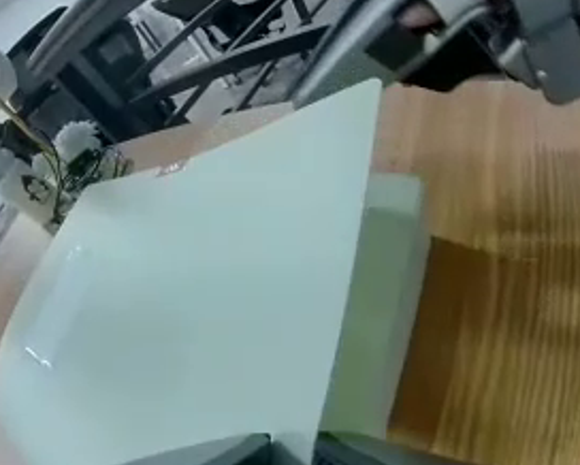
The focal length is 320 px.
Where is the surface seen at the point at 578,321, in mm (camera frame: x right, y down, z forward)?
(156, 43, 133)

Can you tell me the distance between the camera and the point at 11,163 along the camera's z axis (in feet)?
1.686

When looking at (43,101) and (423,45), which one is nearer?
(423,45)

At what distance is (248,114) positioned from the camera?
16.96 inches

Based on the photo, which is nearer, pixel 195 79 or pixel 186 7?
pixel 195 79

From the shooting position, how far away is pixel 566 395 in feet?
0.381

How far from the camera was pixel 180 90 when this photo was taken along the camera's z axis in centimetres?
62.7

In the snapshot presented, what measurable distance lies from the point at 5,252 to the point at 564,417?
102.5 cm

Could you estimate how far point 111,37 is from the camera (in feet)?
2.866

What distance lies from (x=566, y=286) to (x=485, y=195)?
0.083 metres

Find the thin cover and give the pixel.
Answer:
(192, 303)

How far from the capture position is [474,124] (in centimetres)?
24.8

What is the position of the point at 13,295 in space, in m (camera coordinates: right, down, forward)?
(-0.517, 0.102, 0.487)

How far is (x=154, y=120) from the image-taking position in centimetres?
77.3

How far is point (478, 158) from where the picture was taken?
0.225 m

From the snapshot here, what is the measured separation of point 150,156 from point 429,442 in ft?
1.724

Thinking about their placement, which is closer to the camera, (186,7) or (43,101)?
(43,101)

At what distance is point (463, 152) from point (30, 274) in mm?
676
